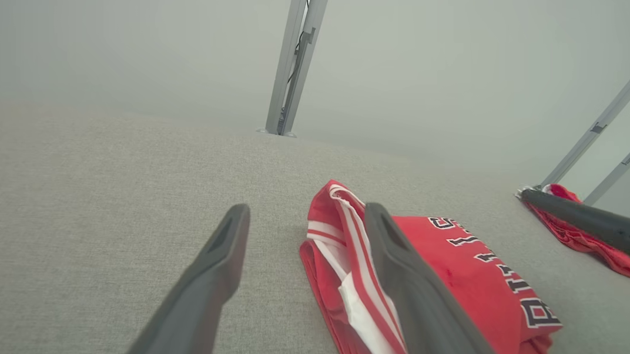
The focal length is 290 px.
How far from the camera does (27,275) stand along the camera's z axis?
18.9 centimetres

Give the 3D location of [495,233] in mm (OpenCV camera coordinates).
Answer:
(256, 80, 403)

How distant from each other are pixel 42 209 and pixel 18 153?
10.4 centimetres

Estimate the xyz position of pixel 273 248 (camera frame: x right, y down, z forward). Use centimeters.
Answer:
(-3.9, 6.7, 26.8)

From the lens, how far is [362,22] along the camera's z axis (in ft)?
2.265

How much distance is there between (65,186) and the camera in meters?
0.262

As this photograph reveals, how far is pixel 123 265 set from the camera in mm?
214

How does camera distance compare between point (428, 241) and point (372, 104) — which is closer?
point (428, 241)

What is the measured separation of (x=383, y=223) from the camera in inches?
3.60

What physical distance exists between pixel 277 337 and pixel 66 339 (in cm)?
13.4

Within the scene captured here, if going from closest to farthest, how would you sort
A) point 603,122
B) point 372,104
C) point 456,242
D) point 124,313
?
point 124,313 → point 456,242 → point 372,104 → point 603,122

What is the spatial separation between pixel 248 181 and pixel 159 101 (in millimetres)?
507

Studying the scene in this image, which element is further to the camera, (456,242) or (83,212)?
(456,242)

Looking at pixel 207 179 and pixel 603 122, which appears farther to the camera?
pixel 603 122

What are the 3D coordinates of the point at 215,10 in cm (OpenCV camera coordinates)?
(-21.0, -35.4, 61.6)

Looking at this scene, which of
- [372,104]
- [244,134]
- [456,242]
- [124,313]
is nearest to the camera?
[124,313]

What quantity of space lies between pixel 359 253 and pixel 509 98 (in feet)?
2.990

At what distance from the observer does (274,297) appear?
0.228 metres

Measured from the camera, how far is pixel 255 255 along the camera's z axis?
0.838 feet

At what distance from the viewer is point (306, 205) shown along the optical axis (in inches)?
13.11

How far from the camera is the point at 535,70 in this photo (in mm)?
830

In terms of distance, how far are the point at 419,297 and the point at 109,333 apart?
0.205m

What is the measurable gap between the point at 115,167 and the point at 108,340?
19.2 centimetres
